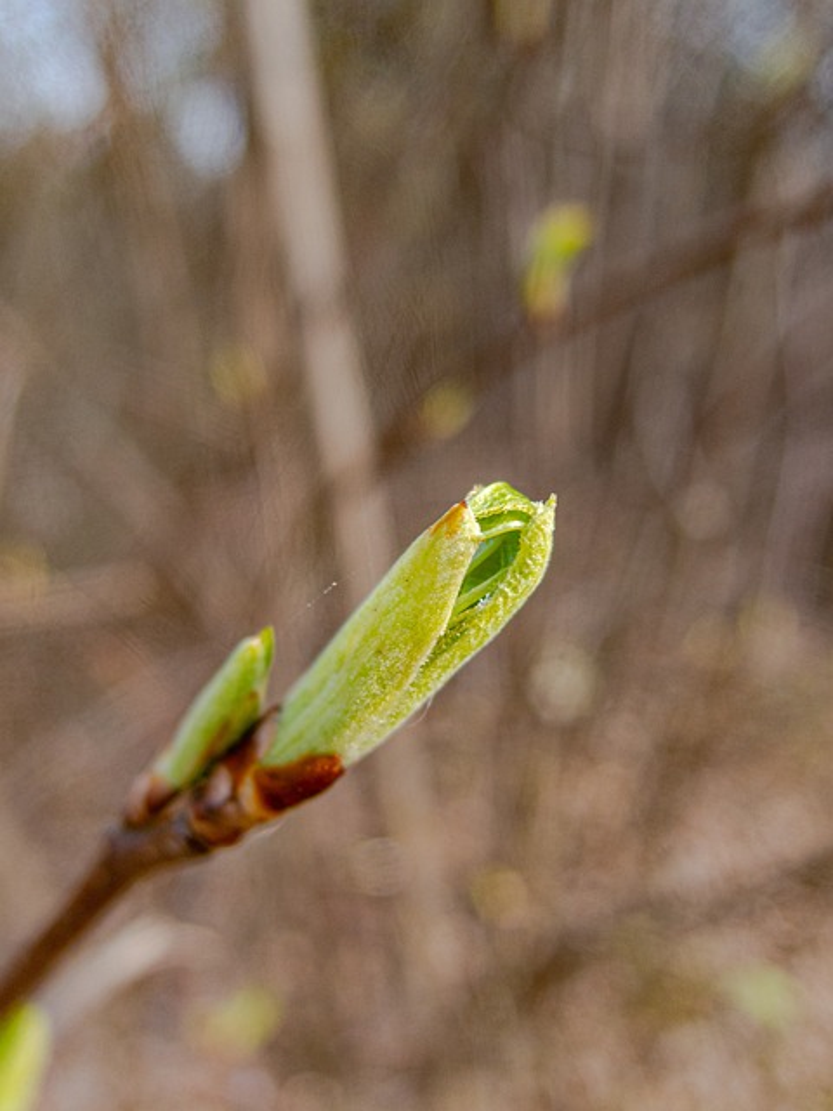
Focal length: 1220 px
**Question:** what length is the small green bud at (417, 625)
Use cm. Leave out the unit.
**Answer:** 2.4

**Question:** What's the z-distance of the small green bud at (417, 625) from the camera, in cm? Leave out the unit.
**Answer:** 7.5

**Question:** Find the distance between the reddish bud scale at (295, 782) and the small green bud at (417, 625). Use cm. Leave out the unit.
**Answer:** 1.5

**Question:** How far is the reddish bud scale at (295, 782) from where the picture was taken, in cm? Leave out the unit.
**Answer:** 8.2

